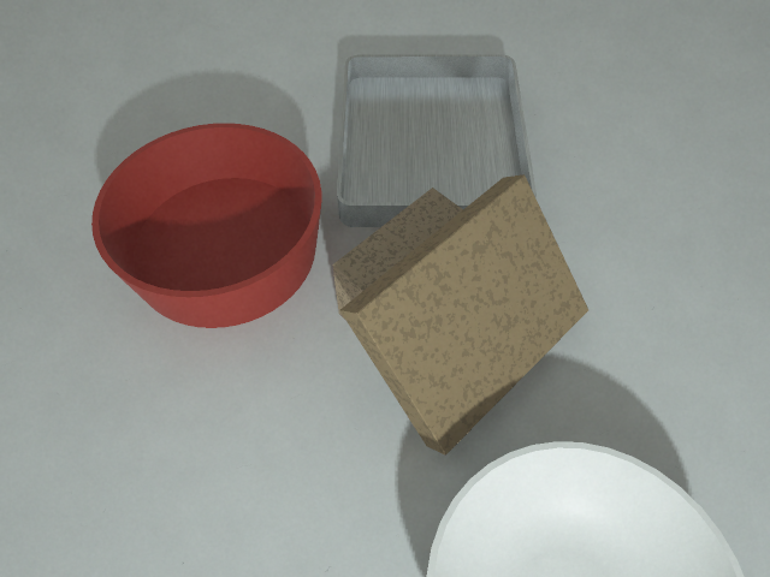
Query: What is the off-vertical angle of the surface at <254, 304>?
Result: 10°
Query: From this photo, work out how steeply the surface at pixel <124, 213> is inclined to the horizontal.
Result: 80°
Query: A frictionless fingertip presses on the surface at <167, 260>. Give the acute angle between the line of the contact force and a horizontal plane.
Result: 90°
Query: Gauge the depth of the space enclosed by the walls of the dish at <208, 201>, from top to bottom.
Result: 38 mm
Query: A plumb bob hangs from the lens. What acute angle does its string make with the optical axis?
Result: 33°
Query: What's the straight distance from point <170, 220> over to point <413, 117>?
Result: 184 mm
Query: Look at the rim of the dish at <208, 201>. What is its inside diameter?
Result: 121 mm
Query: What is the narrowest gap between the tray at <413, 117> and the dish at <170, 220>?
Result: 14 mm
